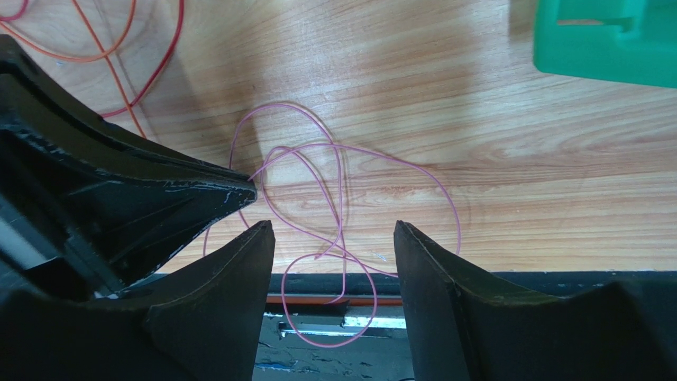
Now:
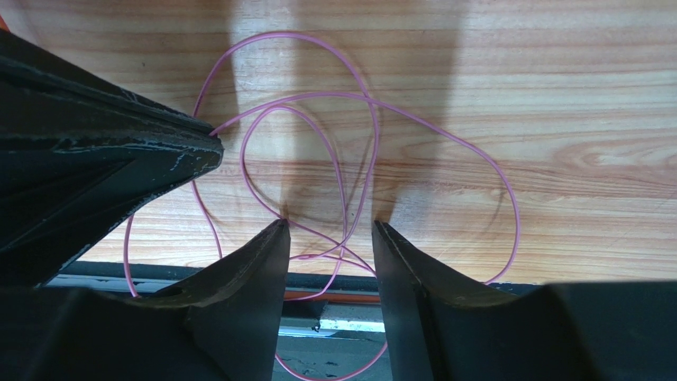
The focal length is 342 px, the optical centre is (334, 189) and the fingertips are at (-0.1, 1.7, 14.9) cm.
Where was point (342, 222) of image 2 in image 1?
[336, 226]
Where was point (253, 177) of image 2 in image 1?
[272, 198]
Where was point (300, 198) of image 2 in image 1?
[304, 210]
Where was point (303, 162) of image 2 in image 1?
[300, 183]
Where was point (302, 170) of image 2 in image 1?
[301, 189]
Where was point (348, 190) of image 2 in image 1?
[333, 200]
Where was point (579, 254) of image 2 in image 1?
[536, 238]
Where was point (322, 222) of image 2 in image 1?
[322, 228]
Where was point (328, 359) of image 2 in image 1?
[361, 359]
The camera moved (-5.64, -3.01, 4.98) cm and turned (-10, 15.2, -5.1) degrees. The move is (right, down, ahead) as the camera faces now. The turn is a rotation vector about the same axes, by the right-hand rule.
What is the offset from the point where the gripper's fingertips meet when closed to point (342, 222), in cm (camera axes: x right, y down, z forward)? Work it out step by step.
Match in image 1: (336, 226)
Lens distortion: small
Without the rotation = (336, 226) rotated by (10, -15.2, 5.1) degrees = (243, 162)
Parallax in x = 243 - 342 = -99 px
Pixels from centre = 243 - 334 = -91 px
Depth = (focal length * move right - pixels from centre * move ahead) / parallax = (342 * (-5.64) - (-91) * 4.98) / (-99) = (-1928.88 - (-453.18)) / (-99) = -1475.7 / (-99) = 14.9 cm
Right of the camera = (x - centre x) * depth / focal length = (342 - 334) * 14.9 / 342 = 0.3 cm
Down from the camera = (y - centre y) * depth / focal length = (222 - 189) * 14.9 / 342 = 1.4 cm
From the fingertips = (right, down, depth) - fingertips = (0.3, 1.4, 14.9) - (-0.1, 1.7, 14.9) = (0.4, -0.3, 0.0) cm
Between the fingers? yes
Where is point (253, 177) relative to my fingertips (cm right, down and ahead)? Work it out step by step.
Match in image 1: (272, 198)
Lens distortion: small
Without the rotation = (272, 198) rotated by (10, -15.2, 5.1) degrees = (172, 125)
Parallax in x = 172 - 253 = -81 px
Pixels from centre = 172 - 334 = -162 px
Depth = (focal length * move right - pixels from centre * move ahead) / parallax = (342 * (-5.64) - (-162) * 4.98) / (-81) = (-1928.88 - (-806.76)) / (-81) = -1122.12 / (-81) = 13.9 cm
Right of the camera = (x - centre x) * depth / focal length = (253 - 334) * 13.9 / 342 = -3.3 cm
Down from the camera = (y - centre y) * depth / focal length = (177 - 189) * 13.9 / 342 = -0.5 cm
From the fingertips = (right, down, depth) - fingertips = (-3.3, -0.5, 13.9) - (-0.1, 1.7, 14.9) = (-3.2, -2.2, -1.0) cm
Between the fingers? no
